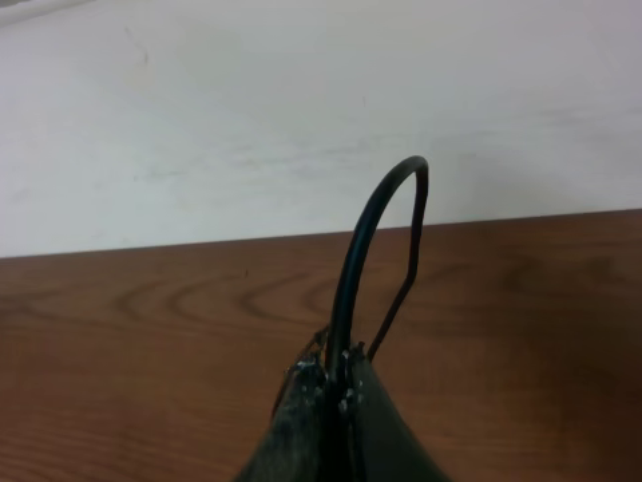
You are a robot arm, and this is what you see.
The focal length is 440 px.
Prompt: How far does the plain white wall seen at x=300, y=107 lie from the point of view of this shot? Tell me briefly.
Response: 0.457 m or so.

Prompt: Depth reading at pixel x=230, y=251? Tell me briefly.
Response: Depth: 0.643 m.

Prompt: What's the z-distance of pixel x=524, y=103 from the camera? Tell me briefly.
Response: Approximately 0.422 m.

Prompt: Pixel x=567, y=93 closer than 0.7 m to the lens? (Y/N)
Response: Y

